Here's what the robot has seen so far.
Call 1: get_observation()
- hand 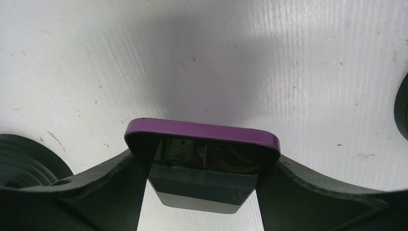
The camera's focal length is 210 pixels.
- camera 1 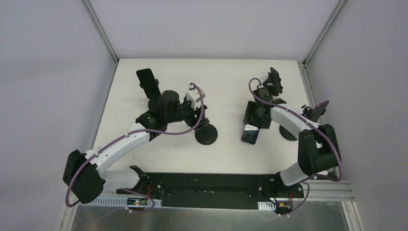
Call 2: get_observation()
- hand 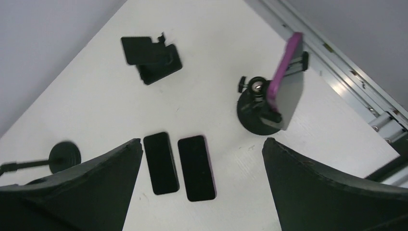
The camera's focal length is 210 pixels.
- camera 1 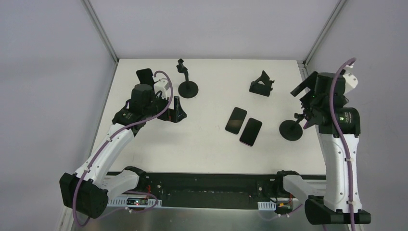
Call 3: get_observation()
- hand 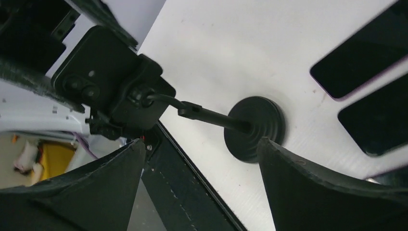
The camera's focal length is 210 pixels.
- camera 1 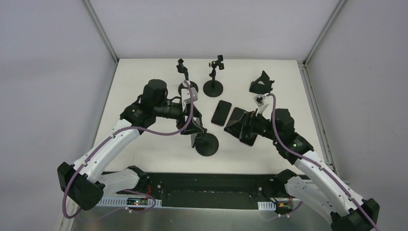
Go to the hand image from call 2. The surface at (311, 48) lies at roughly 44.7 cm from the camera.
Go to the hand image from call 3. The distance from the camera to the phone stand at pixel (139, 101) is 21.8 cm.
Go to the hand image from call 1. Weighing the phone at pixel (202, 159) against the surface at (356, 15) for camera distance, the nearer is the phone at pixel (202, 159).
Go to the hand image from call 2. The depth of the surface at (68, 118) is 62.2 cm.
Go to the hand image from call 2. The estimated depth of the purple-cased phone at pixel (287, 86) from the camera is 21.8 cm.
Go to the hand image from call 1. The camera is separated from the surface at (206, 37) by 14.8 cm.
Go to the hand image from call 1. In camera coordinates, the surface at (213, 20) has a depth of 14.2 cm.
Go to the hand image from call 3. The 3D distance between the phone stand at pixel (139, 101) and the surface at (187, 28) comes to 42.7 cm.
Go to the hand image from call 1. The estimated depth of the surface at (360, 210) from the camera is 4.9 cm.
